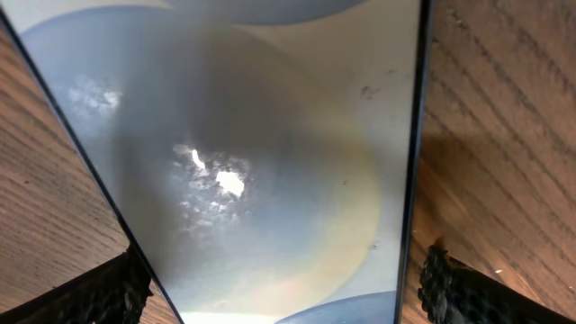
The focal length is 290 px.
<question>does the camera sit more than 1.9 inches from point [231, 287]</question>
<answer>yes</answer>
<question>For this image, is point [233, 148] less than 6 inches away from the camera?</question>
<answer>yes</answer>
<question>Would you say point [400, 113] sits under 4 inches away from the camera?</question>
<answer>yes</answer>
